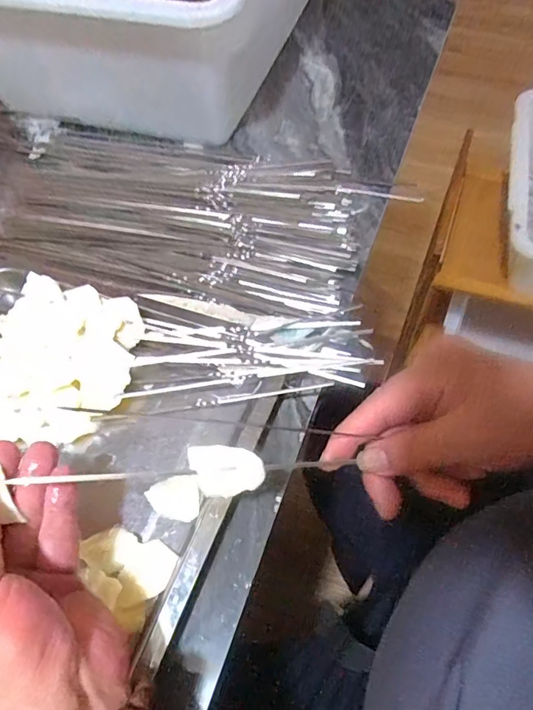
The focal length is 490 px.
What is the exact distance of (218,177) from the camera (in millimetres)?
492

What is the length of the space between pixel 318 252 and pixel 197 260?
103 mm

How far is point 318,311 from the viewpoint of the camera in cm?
40.6

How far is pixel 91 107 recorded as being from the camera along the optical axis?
1.829ft

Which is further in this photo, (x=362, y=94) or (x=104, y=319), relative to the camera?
(x=362, y=94)

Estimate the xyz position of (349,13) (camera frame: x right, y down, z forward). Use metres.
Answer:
(0.099, -0.397, 0.660)

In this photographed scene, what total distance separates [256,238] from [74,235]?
167mm

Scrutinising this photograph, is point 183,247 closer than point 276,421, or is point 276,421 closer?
point 276,421

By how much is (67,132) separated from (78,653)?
20.65 inches

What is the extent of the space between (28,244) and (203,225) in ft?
0.53

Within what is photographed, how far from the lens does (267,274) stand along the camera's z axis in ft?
1.41

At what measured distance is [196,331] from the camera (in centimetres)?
38.8

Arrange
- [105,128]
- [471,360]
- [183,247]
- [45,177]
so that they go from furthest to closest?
[105,128] > [45,177] > [183,247] > [471,360]

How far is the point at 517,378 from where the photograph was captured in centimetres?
27.3

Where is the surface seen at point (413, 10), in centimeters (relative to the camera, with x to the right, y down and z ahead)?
(17.7, -40.1, 66.2)

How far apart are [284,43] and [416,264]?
90.6 cm

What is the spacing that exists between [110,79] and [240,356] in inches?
13.33

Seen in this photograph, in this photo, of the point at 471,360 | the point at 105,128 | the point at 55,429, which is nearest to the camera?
the point at 471,360

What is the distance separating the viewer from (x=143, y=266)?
445mm

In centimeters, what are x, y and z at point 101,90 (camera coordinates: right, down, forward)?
(-16.6, -25.7, 54.3)

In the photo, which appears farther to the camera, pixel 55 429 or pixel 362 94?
pixel 362 94

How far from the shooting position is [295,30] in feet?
2.06

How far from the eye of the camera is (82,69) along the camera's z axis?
526mm
